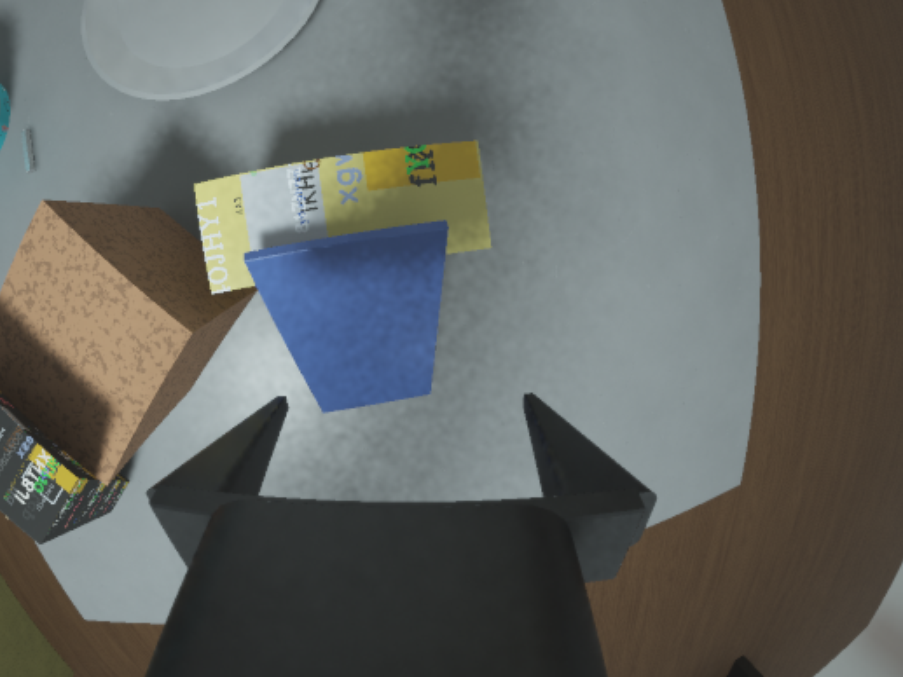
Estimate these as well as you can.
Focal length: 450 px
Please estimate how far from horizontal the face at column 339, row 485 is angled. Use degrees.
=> 0
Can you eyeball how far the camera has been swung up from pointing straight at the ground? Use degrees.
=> 18
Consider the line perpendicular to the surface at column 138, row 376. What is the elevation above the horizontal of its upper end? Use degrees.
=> 90
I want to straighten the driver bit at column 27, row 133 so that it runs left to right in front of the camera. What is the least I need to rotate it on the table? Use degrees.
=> 76
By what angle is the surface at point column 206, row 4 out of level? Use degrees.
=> 0
